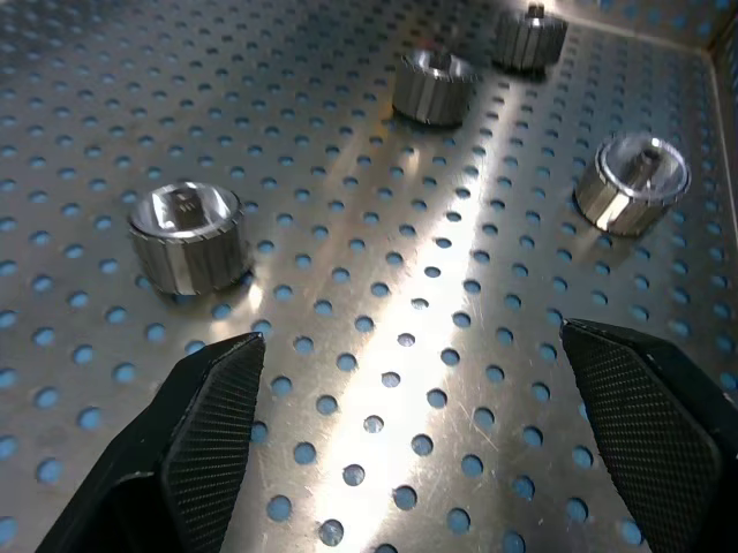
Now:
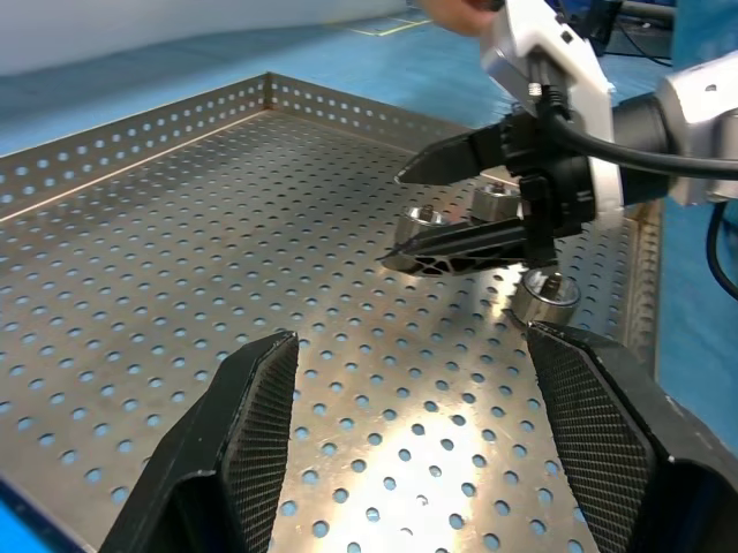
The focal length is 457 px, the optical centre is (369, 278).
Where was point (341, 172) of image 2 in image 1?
[297, 8]
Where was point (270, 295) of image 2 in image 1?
hidden
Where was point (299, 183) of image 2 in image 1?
[237, 29]
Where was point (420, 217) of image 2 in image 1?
[431, 65]
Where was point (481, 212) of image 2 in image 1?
[513, 54]
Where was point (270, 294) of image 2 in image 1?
hidden
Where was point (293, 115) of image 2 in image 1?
out of view
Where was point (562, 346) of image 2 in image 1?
on the gripper
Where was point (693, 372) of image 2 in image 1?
out of view
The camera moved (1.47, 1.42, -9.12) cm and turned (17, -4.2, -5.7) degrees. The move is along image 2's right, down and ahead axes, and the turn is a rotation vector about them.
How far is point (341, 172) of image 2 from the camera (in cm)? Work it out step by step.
Same point in image 1: (297, 8)
Lens distortion: small
Without the rotation = (297, 8) rotated by (-17, 4.2, 5.7) degrees = (355, 165)
Disparity in x = 355 − 341 = 14 px
Pixels from centre = 355 − 369 = -14 px
Depth = (focal length × move right − pixels from centre × move ahead) / disparity = (457 × 1.47 − (-14) × (-9.12)) / 14 = (671.79 − 127.68) / 14 = 544.11 / 14 = 38.9 cm
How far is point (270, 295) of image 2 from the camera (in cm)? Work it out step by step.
Same point in image 1: hidden, so can't triangulate
Depth ≈ 27.6 cm
